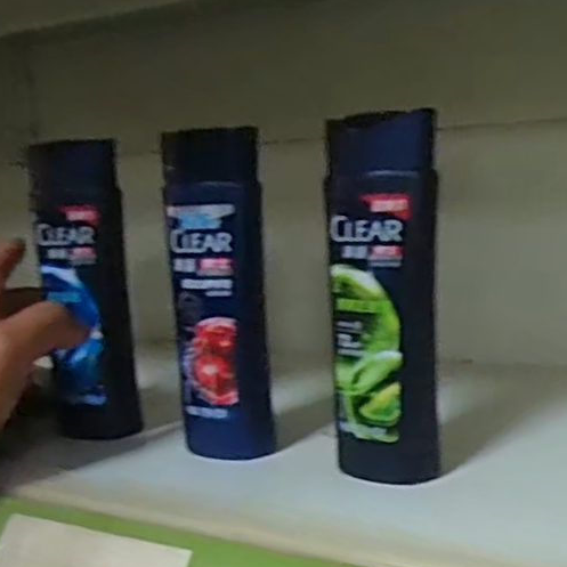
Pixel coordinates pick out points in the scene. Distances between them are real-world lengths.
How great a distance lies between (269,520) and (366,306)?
110 millimetres

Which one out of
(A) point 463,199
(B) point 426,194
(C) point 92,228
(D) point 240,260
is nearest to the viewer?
(B) point 426,194

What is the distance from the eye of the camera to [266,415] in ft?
1.354

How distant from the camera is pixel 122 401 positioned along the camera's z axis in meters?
0.458

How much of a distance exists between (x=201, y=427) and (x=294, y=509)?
76mm

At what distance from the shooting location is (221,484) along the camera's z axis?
1.253ft

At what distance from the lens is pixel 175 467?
0.401 meters

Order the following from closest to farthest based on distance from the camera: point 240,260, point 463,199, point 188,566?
point 188,566
point 240,260
point 463,199

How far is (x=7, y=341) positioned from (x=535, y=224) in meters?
0.401

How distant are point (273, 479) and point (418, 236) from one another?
0.465 ft

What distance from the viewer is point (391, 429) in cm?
35.5

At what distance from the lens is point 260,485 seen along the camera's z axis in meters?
0.379

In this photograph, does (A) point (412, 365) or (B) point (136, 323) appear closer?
(A) point (412, 365)

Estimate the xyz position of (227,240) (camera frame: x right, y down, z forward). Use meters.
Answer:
(-0.028, -0.022, 0.395)

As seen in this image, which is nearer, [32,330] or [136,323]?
[32,330]

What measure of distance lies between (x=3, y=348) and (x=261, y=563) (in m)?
0.164

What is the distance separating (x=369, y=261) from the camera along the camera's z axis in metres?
0.353

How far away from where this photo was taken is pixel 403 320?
351mm

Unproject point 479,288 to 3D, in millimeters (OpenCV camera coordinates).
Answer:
(152, 4, 593)

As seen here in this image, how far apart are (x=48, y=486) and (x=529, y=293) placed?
38.6 centimetres

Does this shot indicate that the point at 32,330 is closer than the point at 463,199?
Yes

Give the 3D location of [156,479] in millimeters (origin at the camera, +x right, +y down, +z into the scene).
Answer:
(-65, 100, 387)

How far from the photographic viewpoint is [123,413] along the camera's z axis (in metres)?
0.459
